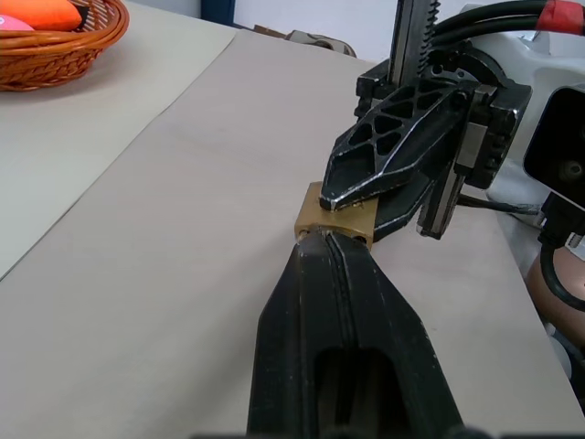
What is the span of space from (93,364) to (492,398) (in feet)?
0.743

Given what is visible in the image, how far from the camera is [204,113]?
0.383m

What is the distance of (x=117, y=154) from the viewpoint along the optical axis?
30.7cm

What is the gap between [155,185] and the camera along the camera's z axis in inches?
11.46

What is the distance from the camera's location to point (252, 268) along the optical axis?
251mm

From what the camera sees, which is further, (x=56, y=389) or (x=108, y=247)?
(x=108, y=247)

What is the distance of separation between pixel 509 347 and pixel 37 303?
297 mm

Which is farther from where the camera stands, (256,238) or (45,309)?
(256,238)

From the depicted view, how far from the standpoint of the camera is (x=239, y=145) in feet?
1.159

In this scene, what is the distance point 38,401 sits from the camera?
167 millimetres

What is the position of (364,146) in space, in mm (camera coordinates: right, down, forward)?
(21, -22, 107)

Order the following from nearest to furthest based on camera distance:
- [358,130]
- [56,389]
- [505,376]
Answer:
[358,130] → [56,389] → [505,376]

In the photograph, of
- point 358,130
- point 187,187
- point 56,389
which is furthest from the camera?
point 187,187

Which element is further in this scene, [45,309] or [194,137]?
[194,137]

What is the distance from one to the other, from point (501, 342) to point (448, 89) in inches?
7.82

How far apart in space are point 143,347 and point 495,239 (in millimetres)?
302

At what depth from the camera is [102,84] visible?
38.3 centimetres

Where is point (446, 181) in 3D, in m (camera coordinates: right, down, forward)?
(0.062, -0.016, 0.145)

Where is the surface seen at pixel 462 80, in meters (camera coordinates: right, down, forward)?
(0.061, -0.051, 0.130)

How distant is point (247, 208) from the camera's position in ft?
0.958

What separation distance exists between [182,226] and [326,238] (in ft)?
0.665

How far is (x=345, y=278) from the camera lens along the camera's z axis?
0.070 meters

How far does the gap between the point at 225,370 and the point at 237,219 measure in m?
0.120
